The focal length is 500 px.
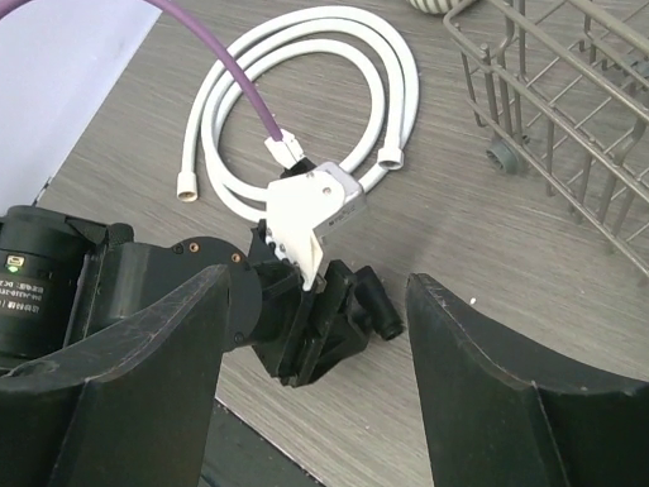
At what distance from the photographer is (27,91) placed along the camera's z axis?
67.7cm

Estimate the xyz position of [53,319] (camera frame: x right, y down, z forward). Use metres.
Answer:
(-0.133, 0.037, 0.243)

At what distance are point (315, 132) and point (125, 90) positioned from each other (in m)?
0.322

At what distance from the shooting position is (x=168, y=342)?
3.77 inches

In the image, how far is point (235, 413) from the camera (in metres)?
0.460

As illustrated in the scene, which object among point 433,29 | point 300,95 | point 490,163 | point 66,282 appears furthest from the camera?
point 300,95

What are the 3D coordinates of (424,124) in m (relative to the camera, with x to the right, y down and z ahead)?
(0.098, -0.116, 0.480)

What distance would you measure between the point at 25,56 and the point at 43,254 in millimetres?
560

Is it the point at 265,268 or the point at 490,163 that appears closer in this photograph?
the point at 265,268

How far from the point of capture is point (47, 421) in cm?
5.5

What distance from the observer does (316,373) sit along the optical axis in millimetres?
373

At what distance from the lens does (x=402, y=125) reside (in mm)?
470

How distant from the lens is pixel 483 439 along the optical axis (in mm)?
79

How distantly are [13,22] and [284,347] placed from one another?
599 mm

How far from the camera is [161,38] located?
68.9 centimetres

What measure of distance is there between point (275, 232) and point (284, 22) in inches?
14.42

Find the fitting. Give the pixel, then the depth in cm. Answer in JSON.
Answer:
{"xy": [382, 310], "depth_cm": 41.3}

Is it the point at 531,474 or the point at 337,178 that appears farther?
the point at 337,178
